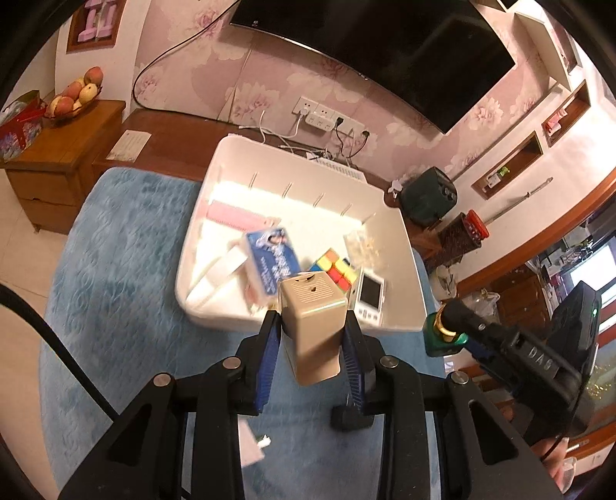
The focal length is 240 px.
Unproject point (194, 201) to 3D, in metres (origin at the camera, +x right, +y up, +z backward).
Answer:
(-0.163, 0.078, -0.304)

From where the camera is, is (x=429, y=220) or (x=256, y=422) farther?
(x=429, y=220)

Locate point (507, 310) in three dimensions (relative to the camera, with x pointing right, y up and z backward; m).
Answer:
(2.141, -0.584, -1.840)

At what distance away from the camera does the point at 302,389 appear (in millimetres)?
257

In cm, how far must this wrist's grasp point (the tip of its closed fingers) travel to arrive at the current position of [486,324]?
13.3

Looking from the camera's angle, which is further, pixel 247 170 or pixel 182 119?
pixel 182 119

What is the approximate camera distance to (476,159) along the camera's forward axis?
109.9 cm

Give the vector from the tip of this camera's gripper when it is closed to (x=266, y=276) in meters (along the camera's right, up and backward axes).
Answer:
(-0.045, 0.013, -0.121)

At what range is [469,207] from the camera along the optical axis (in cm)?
133.2

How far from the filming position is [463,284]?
147.2cm

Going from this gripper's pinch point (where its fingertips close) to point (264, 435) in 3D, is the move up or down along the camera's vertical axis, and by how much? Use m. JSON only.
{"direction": "down", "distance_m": 0.164}

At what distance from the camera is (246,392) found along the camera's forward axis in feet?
0.208

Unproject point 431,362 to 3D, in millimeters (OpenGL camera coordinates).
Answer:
(234, -203, -378)

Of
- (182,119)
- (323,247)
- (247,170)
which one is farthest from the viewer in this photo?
(182,119)

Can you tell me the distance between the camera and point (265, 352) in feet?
0.268

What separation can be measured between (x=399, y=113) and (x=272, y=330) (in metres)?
1.144

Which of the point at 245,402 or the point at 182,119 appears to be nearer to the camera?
the point at 245,402

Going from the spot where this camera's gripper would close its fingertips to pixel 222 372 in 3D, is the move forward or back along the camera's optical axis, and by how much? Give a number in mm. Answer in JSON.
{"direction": "back", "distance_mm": 63}

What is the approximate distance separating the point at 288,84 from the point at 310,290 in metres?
0.960

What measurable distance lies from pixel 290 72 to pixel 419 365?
3.313ft

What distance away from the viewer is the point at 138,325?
20.1 centimetres

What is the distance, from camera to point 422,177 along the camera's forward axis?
109.8 cm

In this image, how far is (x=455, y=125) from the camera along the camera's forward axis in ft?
3.044

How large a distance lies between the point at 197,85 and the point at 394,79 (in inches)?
30.98

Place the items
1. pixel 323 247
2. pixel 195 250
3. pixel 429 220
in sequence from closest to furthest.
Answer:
pixel 195 250, pixel 323 247, pixel 429 220

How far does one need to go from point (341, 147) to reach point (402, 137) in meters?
0.318

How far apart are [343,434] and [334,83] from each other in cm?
107.4
